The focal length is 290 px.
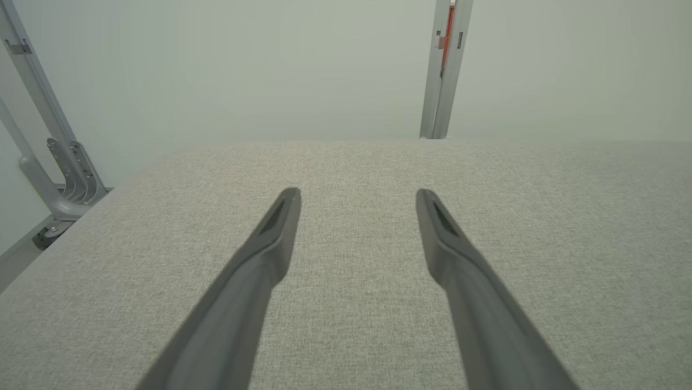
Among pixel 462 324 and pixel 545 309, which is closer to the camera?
pixel 462 324

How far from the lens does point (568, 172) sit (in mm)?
360

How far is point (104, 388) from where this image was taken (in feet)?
0.574

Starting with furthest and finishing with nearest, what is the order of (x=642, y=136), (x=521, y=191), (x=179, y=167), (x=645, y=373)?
(x=642, y=136) → (x=179, y=167) → (x=521, y=191) → (x=645, y=373)

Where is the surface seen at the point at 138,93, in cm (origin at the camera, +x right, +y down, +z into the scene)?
(-53.1, -26.0, 71.2)

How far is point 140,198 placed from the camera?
34.4cm

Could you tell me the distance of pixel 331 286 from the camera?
9.06 inches

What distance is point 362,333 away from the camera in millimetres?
201

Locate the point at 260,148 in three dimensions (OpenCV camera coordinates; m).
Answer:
(-0.133, -0.074, 0.448)

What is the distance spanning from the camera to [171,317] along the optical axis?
0.696 ft

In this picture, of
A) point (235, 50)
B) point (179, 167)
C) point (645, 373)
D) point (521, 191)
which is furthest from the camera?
point (235, 50)

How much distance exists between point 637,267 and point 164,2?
888 millimetres

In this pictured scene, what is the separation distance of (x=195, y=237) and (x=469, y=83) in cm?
68.3

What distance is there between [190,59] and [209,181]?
18.65 inches

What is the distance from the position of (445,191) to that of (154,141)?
2.666ft

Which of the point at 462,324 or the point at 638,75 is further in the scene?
the point at 638,75

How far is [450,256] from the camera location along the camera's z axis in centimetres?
8.0

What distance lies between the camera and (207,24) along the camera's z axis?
2.035 feet

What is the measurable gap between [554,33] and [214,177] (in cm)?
77.3

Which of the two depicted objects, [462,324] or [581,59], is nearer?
[462,324]

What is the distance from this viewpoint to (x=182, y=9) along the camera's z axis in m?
0.603

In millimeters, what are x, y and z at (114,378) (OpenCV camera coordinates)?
(-147, 117, 180)

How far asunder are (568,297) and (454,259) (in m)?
0.207
